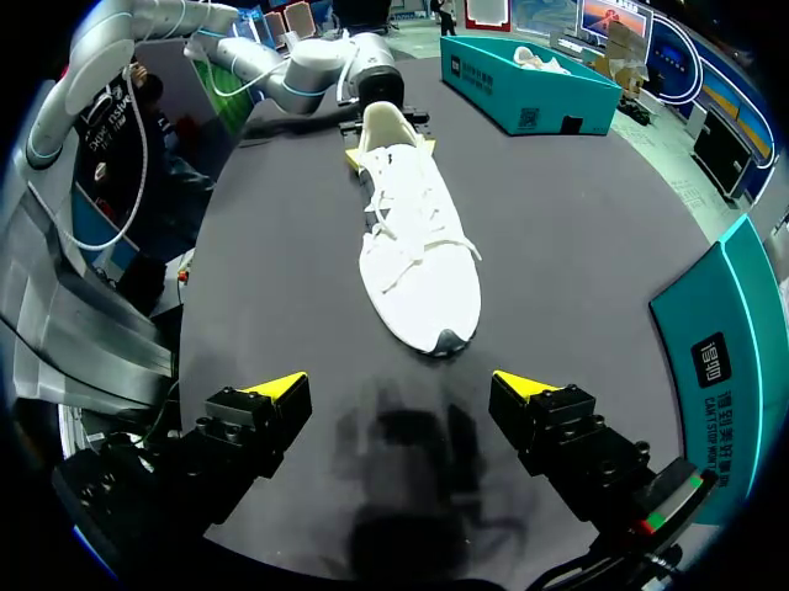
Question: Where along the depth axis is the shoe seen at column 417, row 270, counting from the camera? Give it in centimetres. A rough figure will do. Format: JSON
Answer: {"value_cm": 21}

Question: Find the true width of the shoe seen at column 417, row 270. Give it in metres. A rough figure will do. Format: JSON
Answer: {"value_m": 0.10}

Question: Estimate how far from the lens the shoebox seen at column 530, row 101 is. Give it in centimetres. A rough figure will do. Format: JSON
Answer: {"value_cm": 33}

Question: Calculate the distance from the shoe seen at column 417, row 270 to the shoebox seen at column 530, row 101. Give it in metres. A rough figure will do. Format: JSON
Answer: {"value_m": 0.39}

